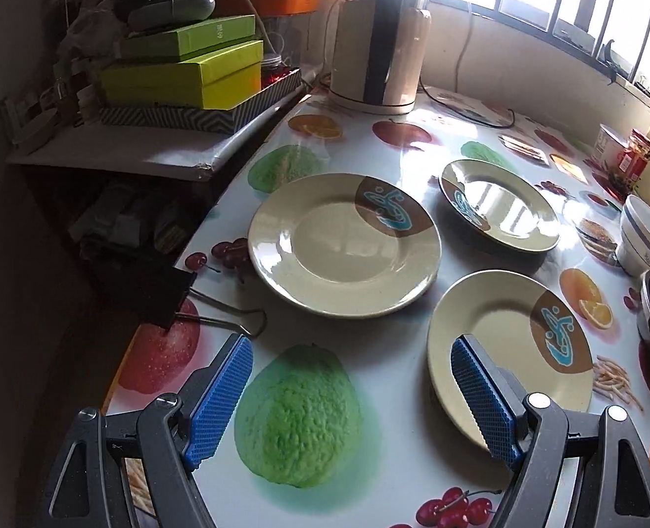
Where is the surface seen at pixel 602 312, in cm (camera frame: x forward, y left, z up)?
(20.6, -27.5, -5.2)

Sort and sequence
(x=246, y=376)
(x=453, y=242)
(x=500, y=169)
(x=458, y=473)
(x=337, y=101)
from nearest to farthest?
(x=246, y=376) < (x=458, y=473) < (x=453, y=242) < (x=500, y=169) < (x=337, y=101)

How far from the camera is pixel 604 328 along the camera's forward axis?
195 millimetres

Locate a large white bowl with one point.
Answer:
[647,235]

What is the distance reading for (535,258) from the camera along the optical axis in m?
0.246

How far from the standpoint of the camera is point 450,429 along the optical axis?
15.6 cm

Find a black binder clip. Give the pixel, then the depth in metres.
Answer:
(173,292), 0.211 metres

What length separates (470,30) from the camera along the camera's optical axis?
0.461 metres

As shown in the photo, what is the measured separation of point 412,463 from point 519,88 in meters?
0.756

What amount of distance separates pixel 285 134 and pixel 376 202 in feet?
0.562

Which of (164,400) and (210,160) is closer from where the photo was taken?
(164,400)

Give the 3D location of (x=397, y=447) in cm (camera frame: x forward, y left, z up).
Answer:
(15.1, -4.1, -10.8)

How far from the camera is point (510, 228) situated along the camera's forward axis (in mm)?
260

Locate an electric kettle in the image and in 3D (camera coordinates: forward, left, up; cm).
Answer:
(380, 32), at (27.3, -5.9, 26.7)

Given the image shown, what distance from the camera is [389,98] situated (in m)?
0.395

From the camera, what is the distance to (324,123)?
37.8cm

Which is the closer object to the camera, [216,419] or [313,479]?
[216,419]

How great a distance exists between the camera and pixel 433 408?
166mm

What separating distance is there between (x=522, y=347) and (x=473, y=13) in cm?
67.4

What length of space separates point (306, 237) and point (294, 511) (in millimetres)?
194
